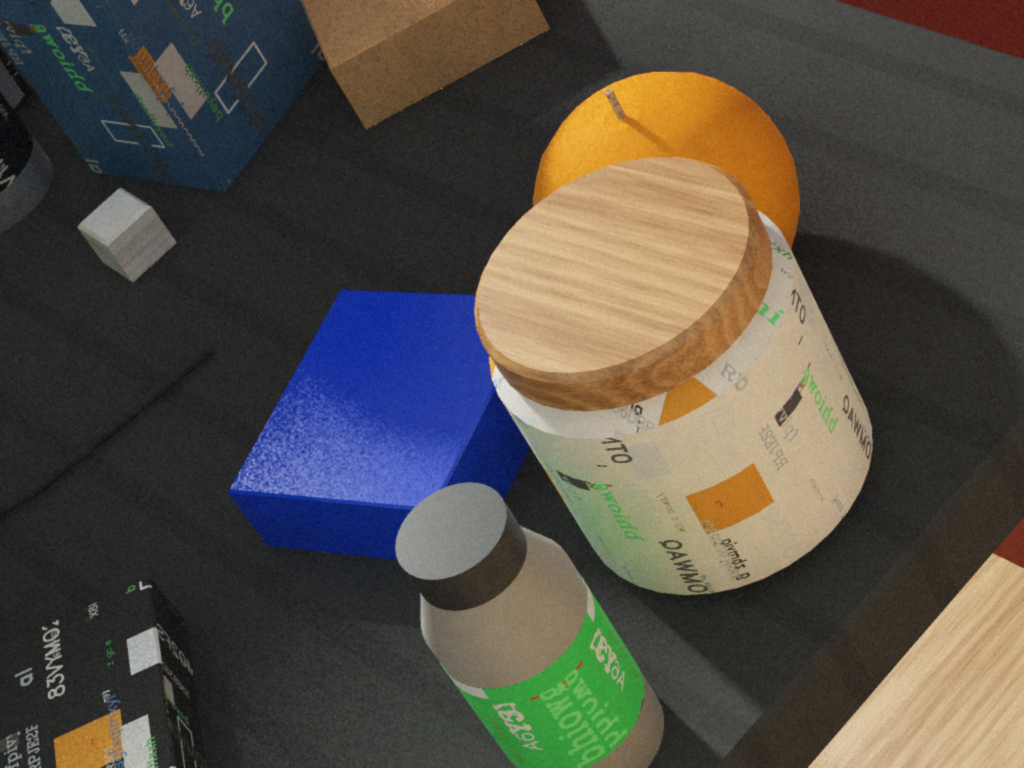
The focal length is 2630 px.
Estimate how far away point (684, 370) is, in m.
0.67
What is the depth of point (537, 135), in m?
0.89
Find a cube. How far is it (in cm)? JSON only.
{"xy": [127, 234], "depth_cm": 91.8}
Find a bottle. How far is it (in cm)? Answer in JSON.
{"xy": [525, 637], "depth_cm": 65.1}
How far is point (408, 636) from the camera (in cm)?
76.2
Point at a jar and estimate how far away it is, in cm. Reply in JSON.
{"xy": [674, 375], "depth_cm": 66.5}
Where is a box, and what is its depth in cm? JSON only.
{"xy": [378, 425], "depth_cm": 78.4}
